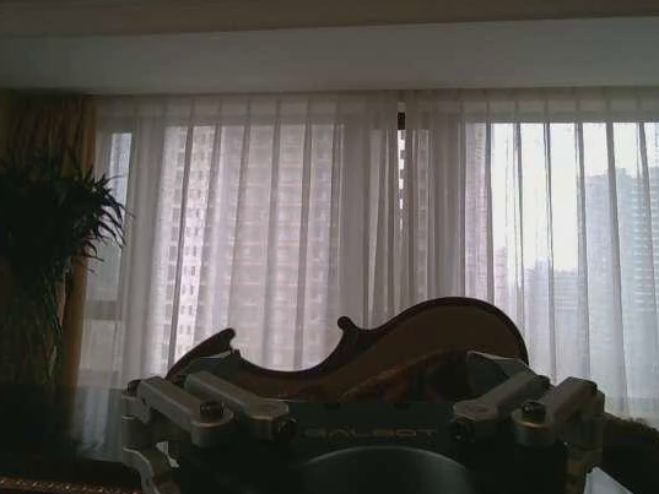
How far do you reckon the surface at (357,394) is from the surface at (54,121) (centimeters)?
255.0
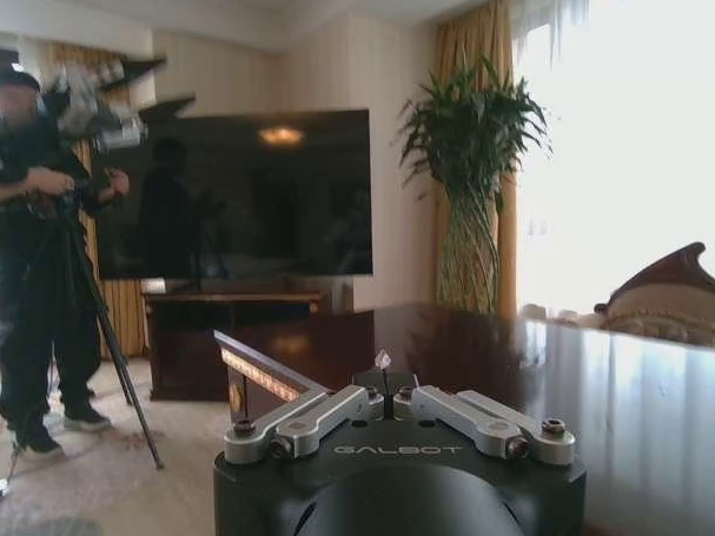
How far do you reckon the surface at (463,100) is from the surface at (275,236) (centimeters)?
122.6
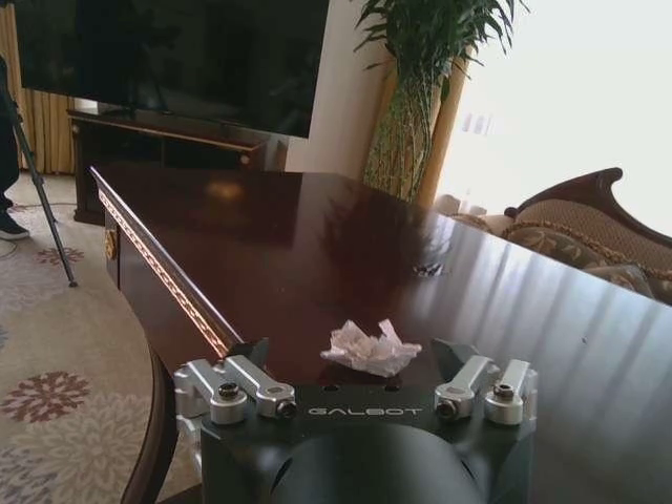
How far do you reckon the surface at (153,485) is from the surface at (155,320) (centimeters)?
44.7
